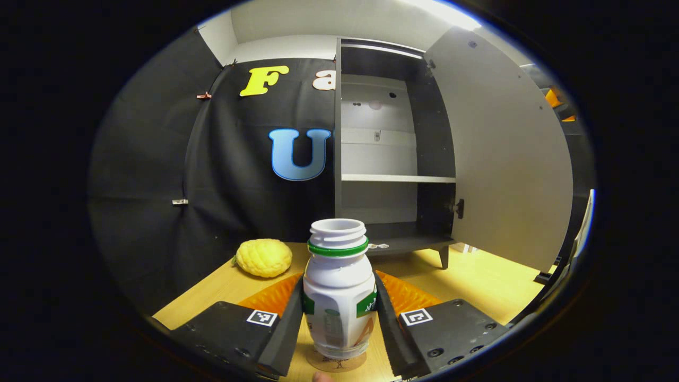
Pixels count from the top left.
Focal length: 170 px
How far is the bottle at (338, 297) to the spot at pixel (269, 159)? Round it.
81 cm
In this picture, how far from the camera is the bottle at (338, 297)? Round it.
8 cm
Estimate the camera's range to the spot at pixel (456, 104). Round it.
34 cm
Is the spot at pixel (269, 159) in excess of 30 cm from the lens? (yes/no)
Yes
